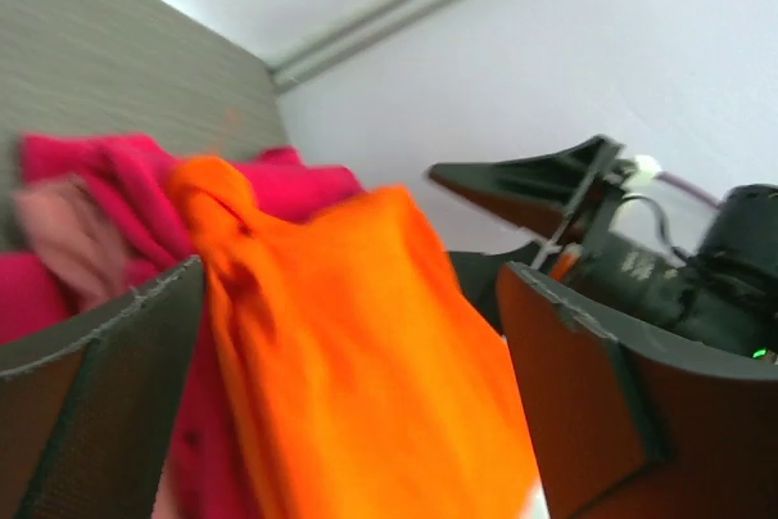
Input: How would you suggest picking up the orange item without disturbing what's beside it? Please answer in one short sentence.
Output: Pinch only the orange folds and lift slowly, so the pink items don't get dragged along.
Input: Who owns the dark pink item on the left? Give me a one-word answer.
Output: Unknown
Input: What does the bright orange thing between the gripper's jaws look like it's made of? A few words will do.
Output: Soft fabric
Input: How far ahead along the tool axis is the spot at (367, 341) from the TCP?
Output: 9 mm
